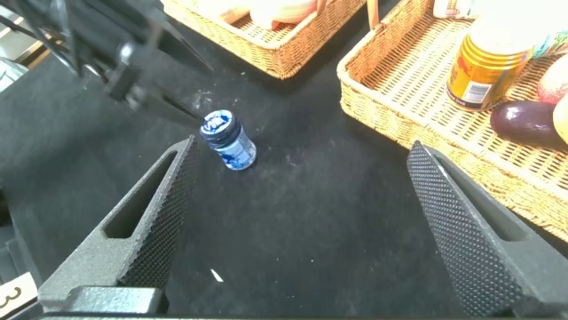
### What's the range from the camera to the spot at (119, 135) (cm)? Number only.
49.7

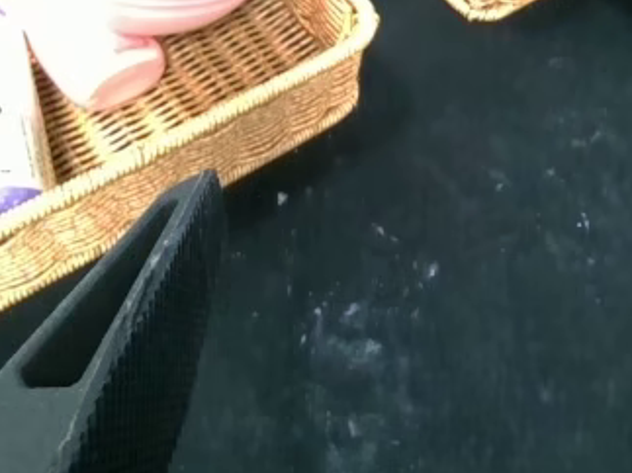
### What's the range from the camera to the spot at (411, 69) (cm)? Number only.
39.2

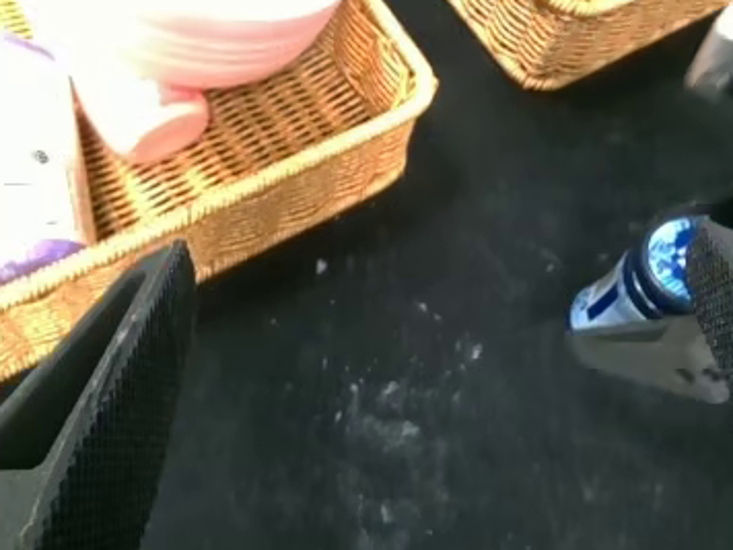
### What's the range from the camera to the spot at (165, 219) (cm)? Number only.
27.2

